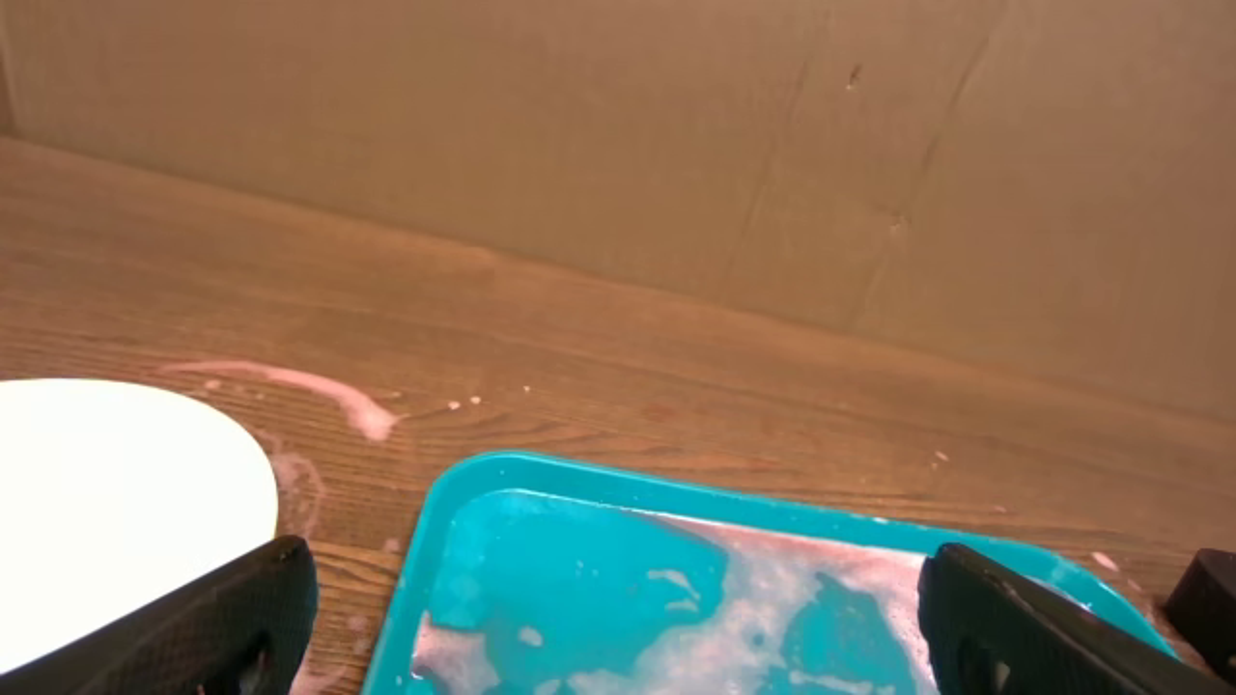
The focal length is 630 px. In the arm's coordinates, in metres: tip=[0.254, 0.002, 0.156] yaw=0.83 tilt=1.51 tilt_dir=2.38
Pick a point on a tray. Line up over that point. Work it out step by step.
Tray: at (582, 582)
Going straight down, the gripper lands: below the image
Offset right in the image ≈ 0.028 m
Offset up in the image ≈ 0.138 m
Image right, in the arm's axes = (cos(yaw), sin(yaw)) = (cos(0.83), sin(0.83)) = (0.675, 0.738)
Image up, in the arm's axes = (-sin(yaw), cos(yaw)) = (-0.738, 0.675)
Move = offset right × image right + offset up × image up = 0.028 × (0.675, 0.738) + 0.138 × (-0.738, 0.675) = (-0.083, 0.114) m
New position = tip + move = (0.254, 0.002) + (-0.083, 0.114) = (0.171, 0.116) m
Distance to move = √((-0.083)² + 0.114²) = 0.141 m
Lined up before the move (within 0.02 m)? 0.141 ≥ 0.02, so no
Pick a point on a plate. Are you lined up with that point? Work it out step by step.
Plate: at (116, 504)
Going straight down, the gripper lands: below the image
Offset right in the image ≈ -0.174 m
Offset up in the image ≈ 0.128 m
Image right, in the arm's axes = (cos(yaw), sin(yaw)) = (cos(0.83), sin(0.83)) = (0.675, 0.738)
Image up, in the arm's axes = (-sin(yaw), cos(yaw)) = (-0.738, 0.675)
Move = offset right × image right + offset up × image up = -0.174 × (0.675, 0.738) + 0.128 × (-0.738, 0.675) = (-0.212, -0.042) m
New position = tip + move = (0.254, 0.002) + (-0.212, -0.042) = (0.042, -0.040) m
Distance to move = √((-0.212)² + (-0.042)²) = 0.216 m
Lined up (within 0.02 m)? 0.216 ≥ 0.02, so no
